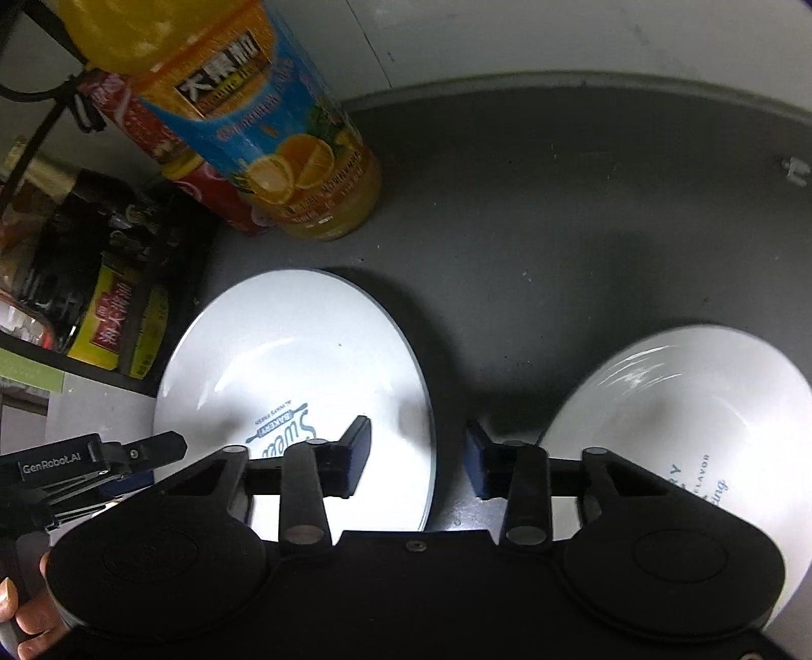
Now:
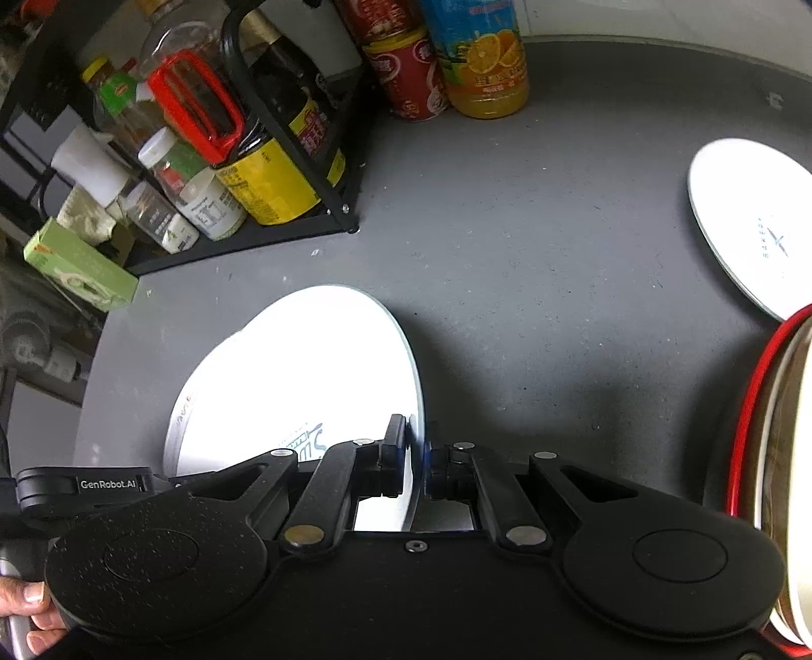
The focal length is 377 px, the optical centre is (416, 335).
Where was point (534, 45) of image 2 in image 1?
[392, 108]
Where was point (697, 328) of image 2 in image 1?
hidden
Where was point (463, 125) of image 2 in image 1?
[292, 250]
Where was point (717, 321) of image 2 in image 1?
hidden
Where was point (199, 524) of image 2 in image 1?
on the gripper
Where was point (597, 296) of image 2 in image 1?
hidden
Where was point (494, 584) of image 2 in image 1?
on the gripper
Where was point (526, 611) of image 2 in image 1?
on the gripper
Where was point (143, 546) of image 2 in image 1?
on the gripper
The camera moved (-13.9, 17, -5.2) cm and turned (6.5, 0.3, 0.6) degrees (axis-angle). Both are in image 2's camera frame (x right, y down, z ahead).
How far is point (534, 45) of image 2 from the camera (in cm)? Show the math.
In image 1: (392, 108)
Lens distortion: too large to triangulate
Depth by eye ≈ 28.7 cm
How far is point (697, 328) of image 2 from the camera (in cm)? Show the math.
In image 1: hidden, so can't triangulate
Depth by eye ≈ 18.7 cm
